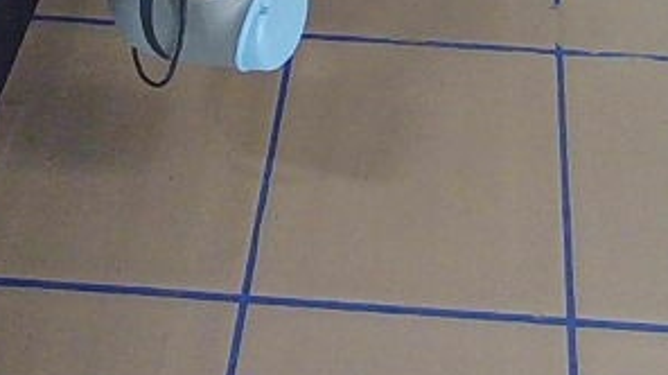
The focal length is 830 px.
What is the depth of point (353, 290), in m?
1.028
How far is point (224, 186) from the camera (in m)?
1.112
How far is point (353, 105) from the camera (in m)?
1.183
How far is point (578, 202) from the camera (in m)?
1.097
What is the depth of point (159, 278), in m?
1.038
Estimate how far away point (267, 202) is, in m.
1.098
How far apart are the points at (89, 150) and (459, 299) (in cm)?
54.2
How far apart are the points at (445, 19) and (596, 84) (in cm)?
24.6
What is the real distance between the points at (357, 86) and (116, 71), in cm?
35.6
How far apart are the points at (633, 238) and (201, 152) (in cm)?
58.5
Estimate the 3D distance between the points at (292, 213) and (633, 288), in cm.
44.1
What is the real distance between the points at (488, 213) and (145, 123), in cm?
49.2
